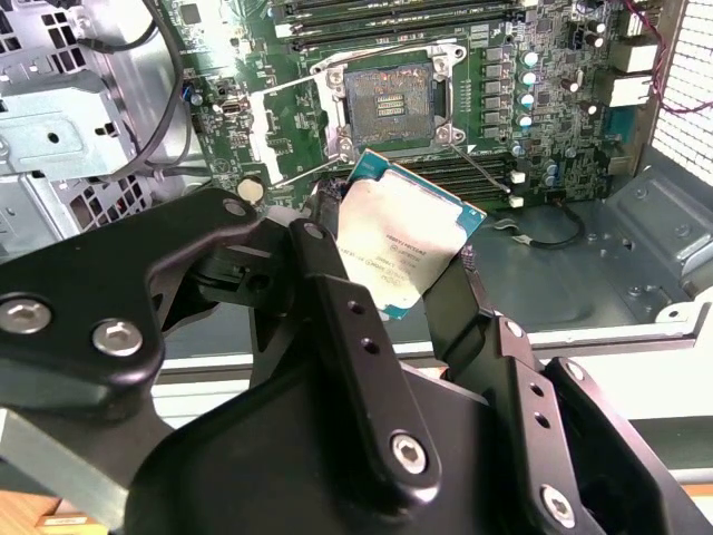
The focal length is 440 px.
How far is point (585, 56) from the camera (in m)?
0.284
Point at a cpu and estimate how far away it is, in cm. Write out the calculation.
Position in the image: (403, 239)
Endpoints: (339, 211), (444, 269)
Apparent size = √((444 − 339)² + (269 − 211)²) = 120 px
Actual size ≈ 4.1 cm
Distance from the camera = focal length × actual size / apparent size = 440 × 4.1 / 120 = 15.0 cm
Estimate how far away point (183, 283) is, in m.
0.103
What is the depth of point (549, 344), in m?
0.228
